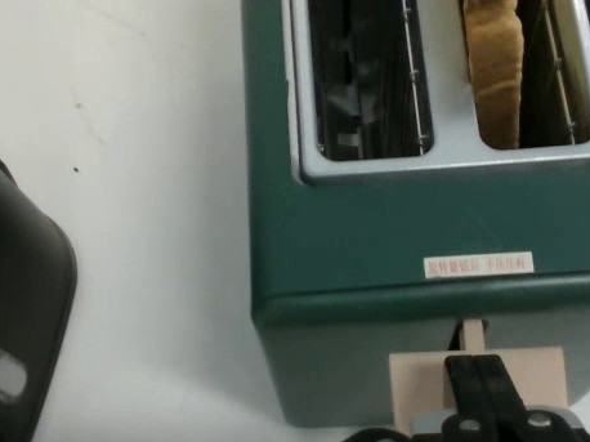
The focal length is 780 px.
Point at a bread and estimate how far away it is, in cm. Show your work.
Position in the image: (492, 66)
Edges: (469, 77), (521, 71)
Apparent span = √((521 - 469)² + (77 - 71)²) = 52 px
Physical span ≈ 1.6 cm
Distance from the camera = focal length · physical span / apparent span = 780 · 1.6 / 52 = 24.0 cm
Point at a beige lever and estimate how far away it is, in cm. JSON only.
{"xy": [528, 382], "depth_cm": 22.4}
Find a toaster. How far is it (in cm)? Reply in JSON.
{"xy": [451, 258], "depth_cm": 21.5}
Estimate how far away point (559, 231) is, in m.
0.218
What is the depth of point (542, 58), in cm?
26.8
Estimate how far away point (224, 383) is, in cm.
36.7
